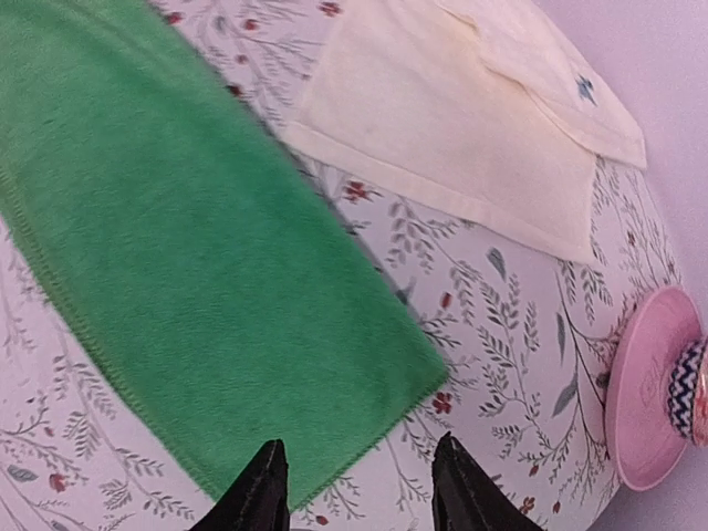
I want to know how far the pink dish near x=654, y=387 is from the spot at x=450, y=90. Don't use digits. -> thirty-four centimetres
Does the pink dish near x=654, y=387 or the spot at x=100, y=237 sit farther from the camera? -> the pink dish near x=654, y=387
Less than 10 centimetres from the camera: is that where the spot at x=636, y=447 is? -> no
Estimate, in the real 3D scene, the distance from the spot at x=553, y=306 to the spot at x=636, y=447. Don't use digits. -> nineteen centimetres
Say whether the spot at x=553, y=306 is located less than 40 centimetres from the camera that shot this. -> yes
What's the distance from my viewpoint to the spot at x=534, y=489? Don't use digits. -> twenty-three centimetres
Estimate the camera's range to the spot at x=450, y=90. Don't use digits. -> twenty-four centimetres
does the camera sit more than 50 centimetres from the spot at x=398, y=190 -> no
